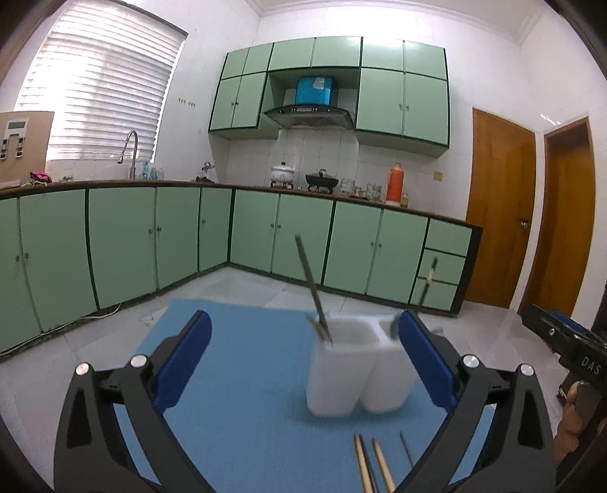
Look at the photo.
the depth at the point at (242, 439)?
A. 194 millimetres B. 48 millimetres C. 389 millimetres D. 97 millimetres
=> A
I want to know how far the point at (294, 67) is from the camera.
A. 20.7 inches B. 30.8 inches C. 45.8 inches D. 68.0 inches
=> D
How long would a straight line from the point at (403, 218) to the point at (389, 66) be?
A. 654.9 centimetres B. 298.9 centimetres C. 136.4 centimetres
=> C
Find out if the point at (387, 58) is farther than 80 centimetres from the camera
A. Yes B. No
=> A
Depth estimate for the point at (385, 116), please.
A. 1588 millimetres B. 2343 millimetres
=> A
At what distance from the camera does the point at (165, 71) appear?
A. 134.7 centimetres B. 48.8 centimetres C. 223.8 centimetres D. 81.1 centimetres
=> A
